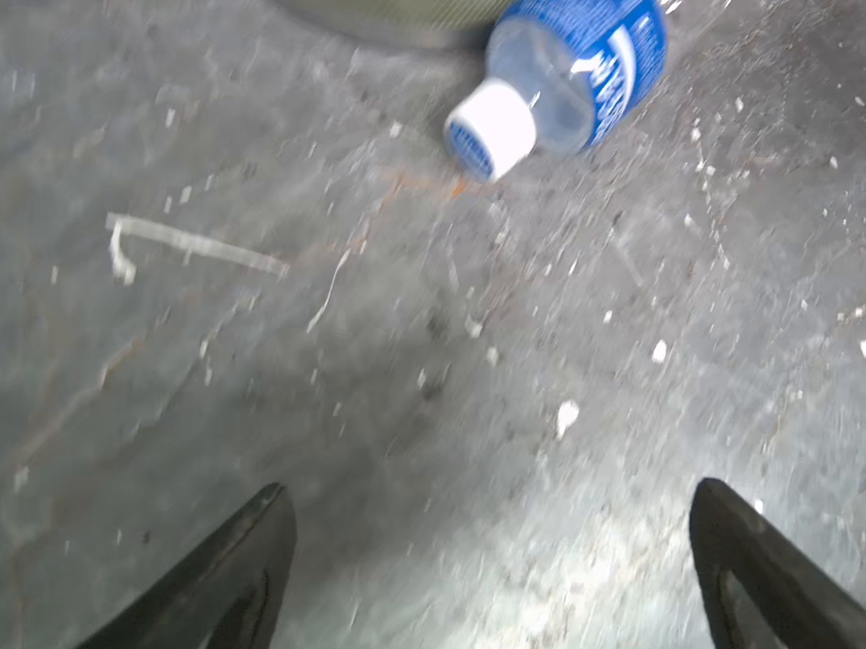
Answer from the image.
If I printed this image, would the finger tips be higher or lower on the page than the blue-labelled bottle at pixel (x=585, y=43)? lower
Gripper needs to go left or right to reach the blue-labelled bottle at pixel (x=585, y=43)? right
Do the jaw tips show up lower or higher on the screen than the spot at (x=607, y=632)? higher
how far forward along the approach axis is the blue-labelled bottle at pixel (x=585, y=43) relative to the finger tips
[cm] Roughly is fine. 11 centimeters
